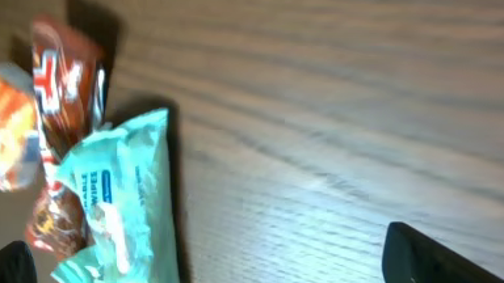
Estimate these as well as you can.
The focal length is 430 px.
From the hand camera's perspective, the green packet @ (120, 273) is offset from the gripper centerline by 0.11 m down.
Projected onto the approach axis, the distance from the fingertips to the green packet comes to 0.10 m.
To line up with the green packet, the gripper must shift left.
